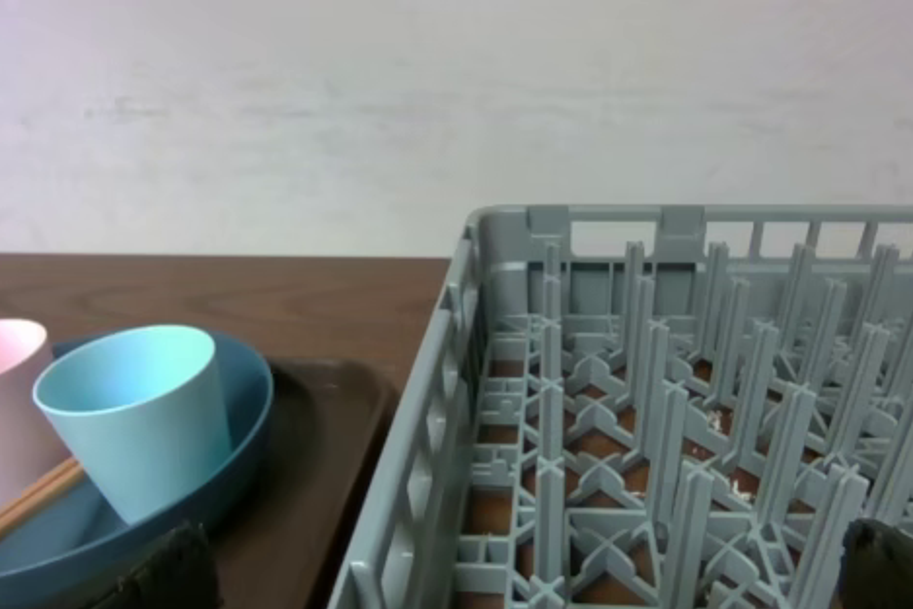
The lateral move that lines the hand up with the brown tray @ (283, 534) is 12.0 cm to the left.
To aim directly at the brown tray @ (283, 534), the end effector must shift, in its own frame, down.
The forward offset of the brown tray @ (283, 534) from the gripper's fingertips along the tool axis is 18.3 cm.
